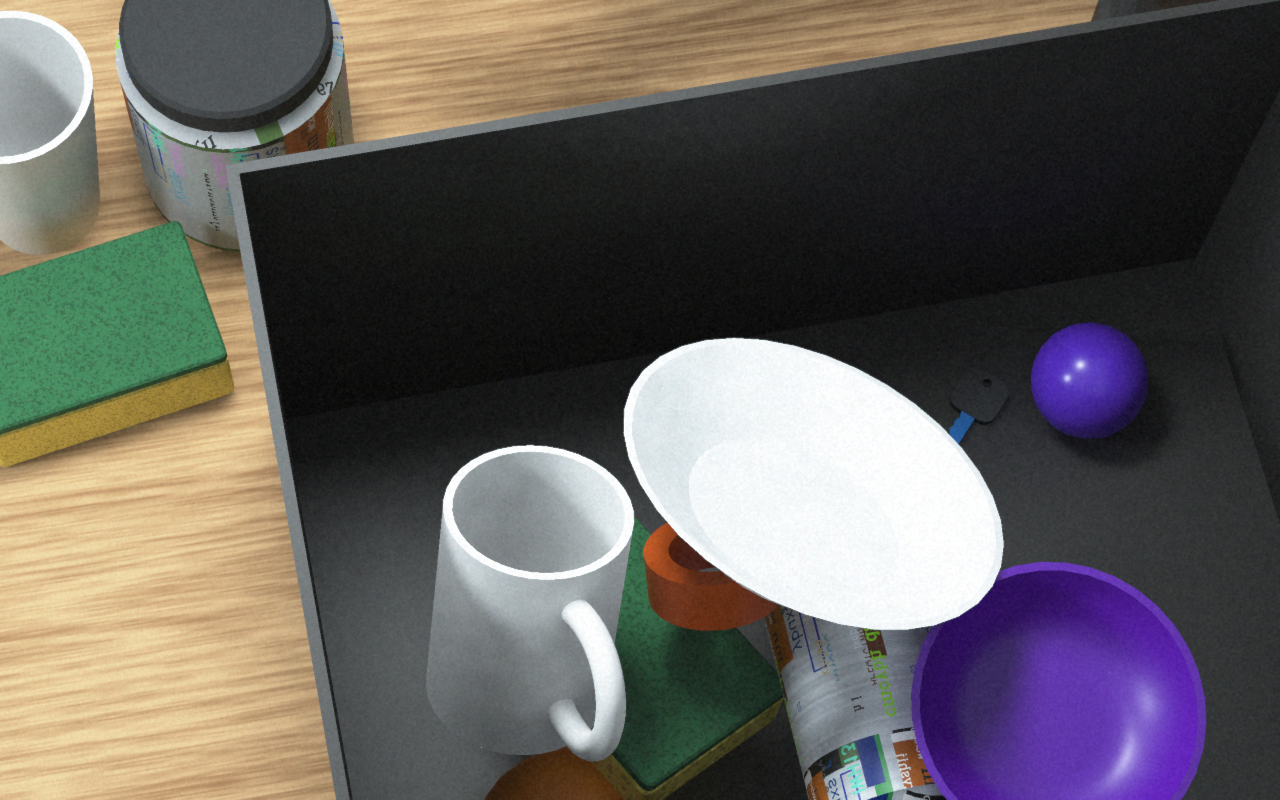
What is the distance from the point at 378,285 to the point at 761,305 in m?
0.175

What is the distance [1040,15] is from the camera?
4.179 feet

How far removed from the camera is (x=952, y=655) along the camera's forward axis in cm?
101.2

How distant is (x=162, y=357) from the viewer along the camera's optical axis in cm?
114.9

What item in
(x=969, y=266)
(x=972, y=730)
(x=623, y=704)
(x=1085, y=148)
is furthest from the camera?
(x=969, y=266)

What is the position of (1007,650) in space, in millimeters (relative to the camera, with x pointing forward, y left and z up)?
(1023, -131, -89)

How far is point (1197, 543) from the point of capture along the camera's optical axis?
117.5 centimetres

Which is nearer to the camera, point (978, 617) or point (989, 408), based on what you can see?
point (978, 617)

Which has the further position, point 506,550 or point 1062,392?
point 1062,392

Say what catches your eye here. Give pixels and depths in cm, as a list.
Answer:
- mug (531, 624): 96.5 cm
- ball (1089, 380): 115.2 cm

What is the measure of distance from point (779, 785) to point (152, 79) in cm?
36.8

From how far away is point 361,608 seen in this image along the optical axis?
1149 mm

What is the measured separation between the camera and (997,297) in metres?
1.215

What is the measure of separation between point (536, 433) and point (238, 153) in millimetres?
169

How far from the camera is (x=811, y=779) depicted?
1020 mm

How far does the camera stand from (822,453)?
1.053 meters

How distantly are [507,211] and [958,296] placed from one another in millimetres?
245

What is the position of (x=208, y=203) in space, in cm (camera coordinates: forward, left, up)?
(116.7, 17.5, 8.0)
